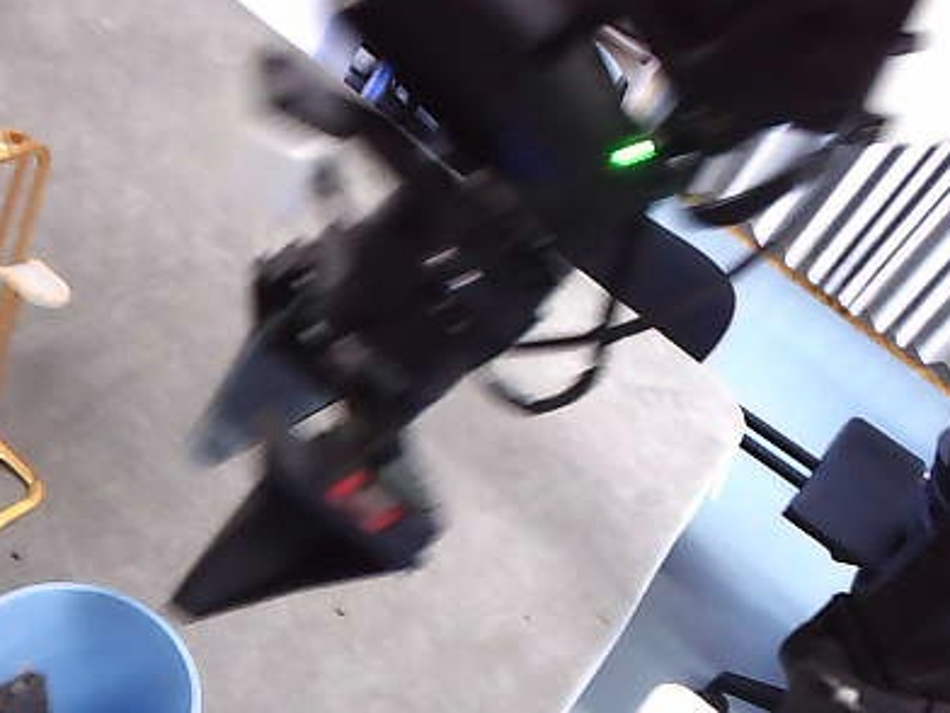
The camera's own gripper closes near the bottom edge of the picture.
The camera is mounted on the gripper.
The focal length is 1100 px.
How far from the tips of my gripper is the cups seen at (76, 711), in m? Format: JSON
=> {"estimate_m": 0.329}
